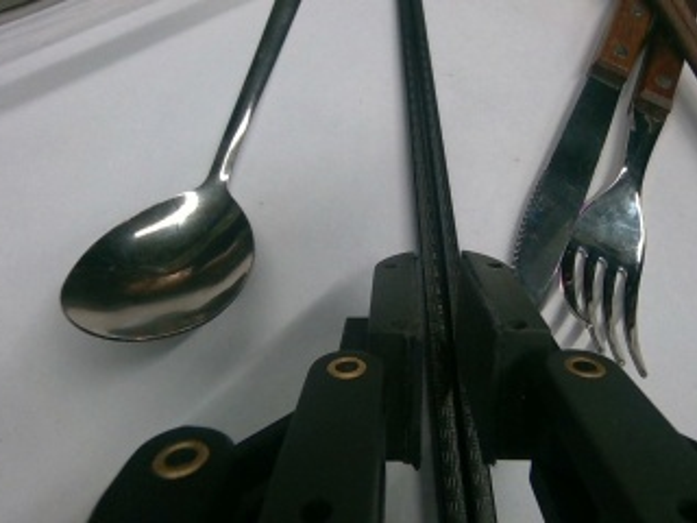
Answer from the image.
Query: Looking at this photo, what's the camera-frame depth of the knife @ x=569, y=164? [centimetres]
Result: 14.3 cm.
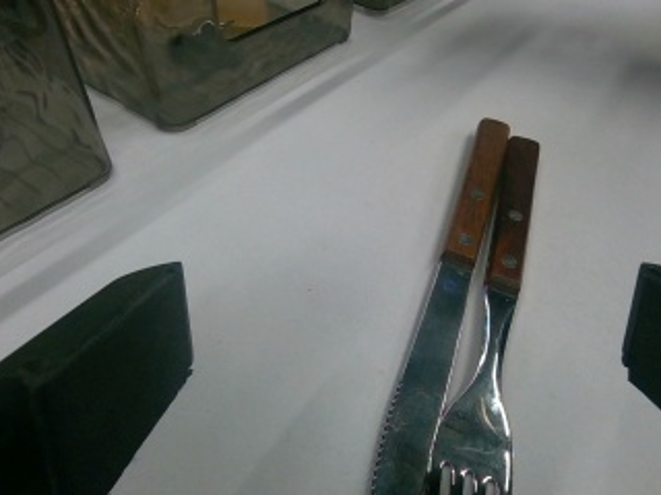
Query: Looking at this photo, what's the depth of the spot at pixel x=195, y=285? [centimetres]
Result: 16.2 cm.
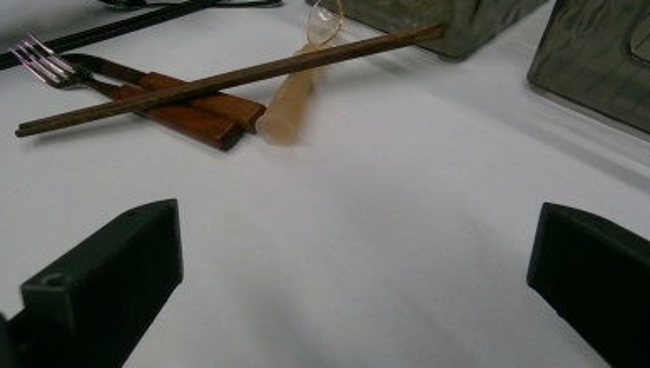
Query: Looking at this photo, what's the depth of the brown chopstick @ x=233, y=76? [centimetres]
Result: 20.1 cm.
